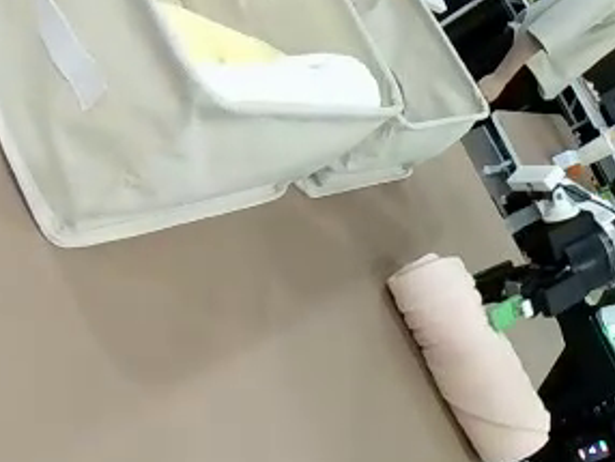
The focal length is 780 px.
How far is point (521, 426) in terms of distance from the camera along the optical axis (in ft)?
2.250

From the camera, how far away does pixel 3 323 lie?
38.1 cm

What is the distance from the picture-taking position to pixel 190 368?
475 mm

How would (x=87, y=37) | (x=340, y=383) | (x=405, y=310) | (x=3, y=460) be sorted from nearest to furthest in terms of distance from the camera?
(x=3, y=460) → (x=87, y=37) → (x=340, y=383) → (x=405, y=310)

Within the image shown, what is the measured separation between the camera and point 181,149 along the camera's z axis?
409mm

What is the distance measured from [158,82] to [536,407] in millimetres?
485

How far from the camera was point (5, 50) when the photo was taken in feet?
1.415

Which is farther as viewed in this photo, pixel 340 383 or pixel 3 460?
pixel 340 383

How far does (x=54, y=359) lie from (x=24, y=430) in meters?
0.048

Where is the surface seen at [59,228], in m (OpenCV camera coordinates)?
(-0.144, -0.004, 0.437)

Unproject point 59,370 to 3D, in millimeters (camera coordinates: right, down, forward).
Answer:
(-132, 70, 393)

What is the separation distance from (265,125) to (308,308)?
8.44 inches

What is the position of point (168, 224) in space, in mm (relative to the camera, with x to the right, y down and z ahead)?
(-94, -6, 525)

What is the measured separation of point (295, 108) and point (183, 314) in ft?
0.491

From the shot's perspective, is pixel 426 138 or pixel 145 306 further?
pixel 426 138

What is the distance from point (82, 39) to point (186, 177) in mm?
99

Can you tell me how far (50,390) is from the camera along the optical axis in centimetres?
38.4

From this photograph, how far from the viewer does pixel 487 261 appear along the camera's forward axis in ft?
3.321

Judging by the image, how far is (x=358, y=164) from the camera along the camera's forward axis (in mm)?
724

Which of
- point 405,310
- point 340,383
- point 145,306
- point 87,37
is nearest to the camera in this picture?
point 87,37

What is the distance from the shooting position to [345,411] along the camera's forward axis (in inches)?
23.02

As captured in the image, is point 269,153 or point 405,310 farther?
point 405,310

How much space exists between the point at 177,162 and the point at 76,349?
0.114 m
